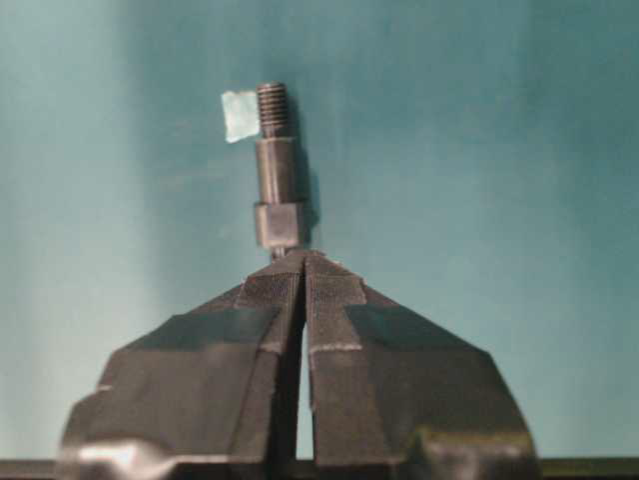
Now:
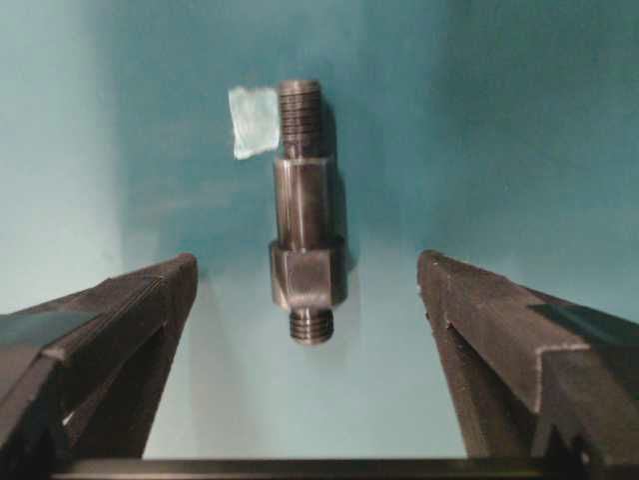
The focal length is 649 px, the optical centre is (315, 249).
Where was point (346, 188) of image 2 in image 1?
[309, 161]
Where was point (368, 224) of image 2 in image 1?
[326, 188]
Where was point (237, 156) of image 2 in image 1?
[228, 141]
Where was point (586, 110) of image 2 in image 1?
[479, 99]
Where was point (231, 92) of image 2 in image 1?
[223, 95]
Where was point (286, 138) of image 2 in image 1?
[263, 124]
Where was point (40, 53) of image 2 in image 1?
[88, 71]
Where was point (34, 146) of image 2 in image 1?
[83, 137]
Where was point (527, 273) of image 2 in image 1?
[446, 222]
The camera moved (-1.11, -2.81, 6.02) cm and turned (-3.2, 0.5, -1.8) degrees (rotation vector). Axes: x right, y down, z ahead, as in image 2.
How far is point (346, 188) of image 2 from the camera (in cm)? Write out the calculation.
In image 1: (309, 161)
Lens distortion: small
Corrected for the turn = (309, 161) rotated by (3.2, -0.5, 1.8) degrees = (307, 124)
Parallax in y = 124 − 188 = -64 px
Pixels from centre = 124 − 249 = -125 px
Depth = (focal length × move down − pixels from centre × move ahead) / parallax = (649 × (-2.81) − (-125) × 6.02) / (-64) = (-1823.69 − (-752.5)) / (-64) = -1071.19 / (-64) = 16.7 cm
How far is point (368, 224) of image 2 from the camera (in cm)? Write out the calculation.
In image 1: (326, 188)
Lens distortion: small
Corrected for the turn = (326, 188) rotated by (3.2, -0.5, 1.8) degrees = (323, 152)
Parallax in y = 152 − 224 = -72 px
Pixels from centre = 152 − 249 = -97 px
Depth = (focal length × move down − pixels from centre × move ahead) / parallax = (649 × (-2.81) − (-97) × 6.02) / (-72) = (-1823.69 − (-583.94)) / (-72) = -1239.75 / (-72) = 17.2 cm
